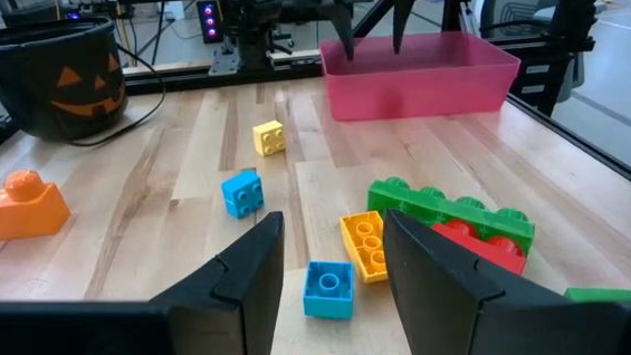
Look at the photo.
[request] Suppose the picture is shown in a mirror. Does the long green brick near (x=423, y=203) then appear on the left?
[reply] yes
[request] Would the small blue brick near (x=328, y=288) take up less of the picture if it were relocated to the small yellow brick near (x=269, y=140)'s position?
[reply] yes
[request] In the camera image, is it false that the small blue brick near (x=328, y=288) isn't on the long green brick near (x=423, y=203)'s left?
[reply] yes
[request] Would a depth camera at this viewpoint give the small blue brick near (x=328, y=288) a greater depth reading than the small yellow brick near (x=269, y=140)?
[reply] no
